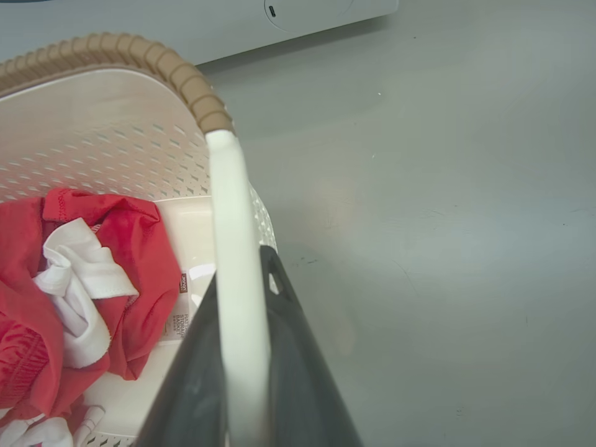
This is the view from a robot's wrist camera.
I want the one farther from the camera, point (541,426) or point (3,281).
(A) point (541,426)
(B) point (3,281)
Answer:
(A)
I want the one farther from the camera, point (137,252) or point (293,88).
(A) point (293,88)
(B) point (137,252)
Answer:
(A)
I want the one farther from the camera, point (40,323) or point (472,104).
(A) point (472,104)
(B) point (40,323)
Answer:
(A)
How long would a straight line from point (293,88) to point (472,104) be?
(A) 6.4 inches
(B) 3.8 inches
(C) 10.6 inches
(D) 17.7 inches
Answer:
(A)
